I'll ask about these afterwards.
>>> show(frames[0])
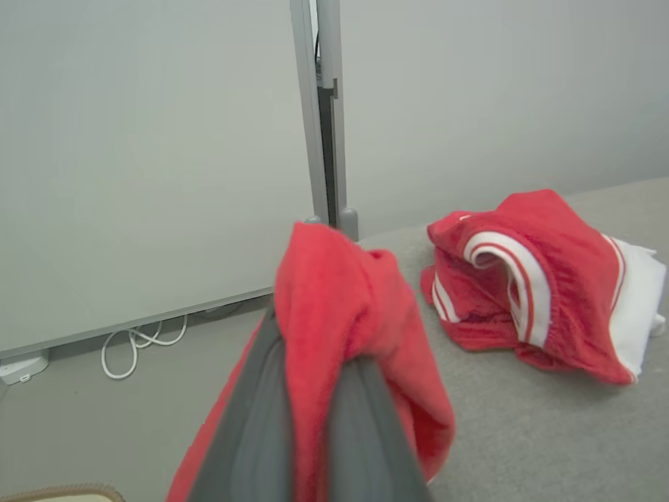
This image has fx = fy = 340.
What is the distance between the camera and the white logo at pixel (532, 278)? Approximately 22.2 cm.
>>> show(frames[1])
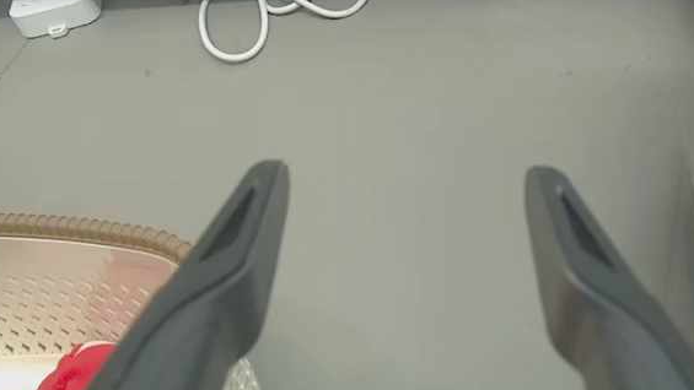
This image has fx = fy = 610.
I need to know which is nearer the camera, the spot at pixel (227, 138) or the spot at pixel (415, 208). The spot at pixel (415, 208).
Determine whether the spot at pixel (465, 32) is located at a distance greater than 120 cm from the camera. No.
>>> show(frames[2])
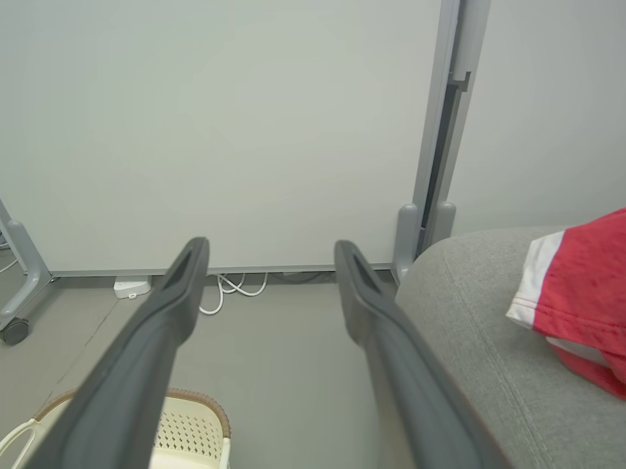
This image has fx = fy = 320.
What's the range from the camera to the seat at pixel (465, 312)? Approximately 33.6 cm.
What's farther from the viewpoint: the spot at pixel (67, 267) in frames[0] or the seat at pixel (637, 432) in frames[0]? The spot at pixel (67, 267) in frames[0].
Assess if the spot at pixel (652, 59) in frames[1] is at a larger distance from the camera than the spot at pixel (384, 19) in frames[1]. No.
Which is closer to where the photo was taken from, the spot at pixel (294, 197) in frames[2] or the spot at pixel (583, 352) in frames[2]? The spot at pixel (583, 352) in frames[2].
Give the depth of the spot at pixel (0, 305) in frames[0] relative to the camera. Approximately 62.1 cm.
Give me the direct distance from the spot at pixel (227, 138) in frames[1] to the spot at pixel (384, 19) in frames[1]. Approximately 21.0 cm.
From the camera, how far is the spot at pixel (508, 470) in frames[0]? Approximately 20.9 cm.
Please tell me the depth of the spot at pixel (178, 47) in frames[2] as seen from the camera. Approximately 53.0 cm.
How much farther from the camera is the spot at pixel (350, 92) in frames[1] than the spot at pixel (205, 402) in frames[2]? 14.6 cm.
